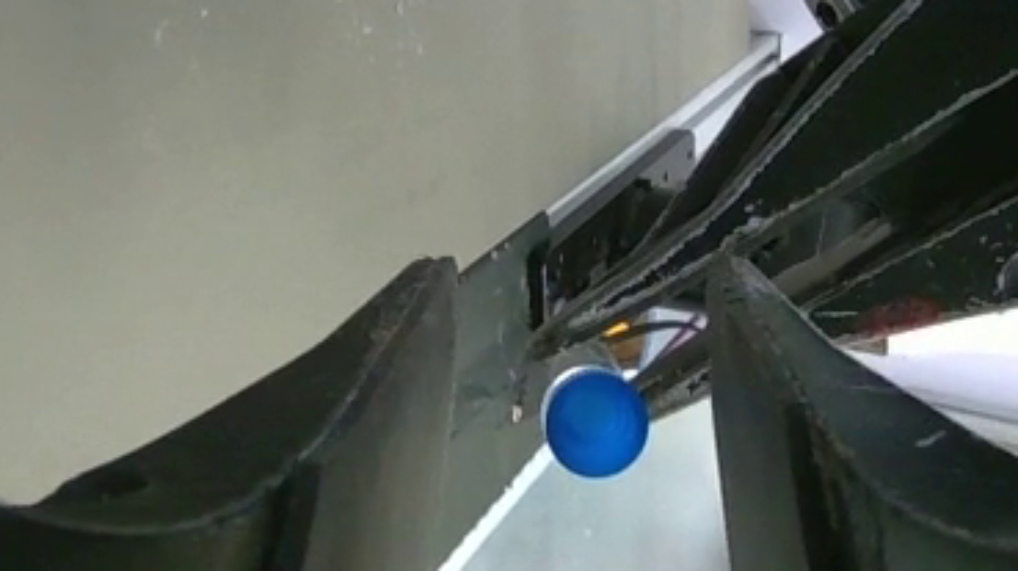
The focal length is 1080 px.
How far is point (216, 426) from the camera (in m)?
0.088
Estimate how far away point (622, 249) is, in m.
0.548
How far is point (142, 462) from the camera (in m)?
0.079
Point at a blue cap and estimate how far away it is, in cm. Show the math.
Location: (597, 417)
Edge pixels: (595, 368), (595, 475)
Size in pixels = 475 - 368 = 107 px
Physical size ≈ 1.3 cm
Depth = focal length · physical size / size in pixels = 1080 · 1.3 / 107 = 13.1 cm
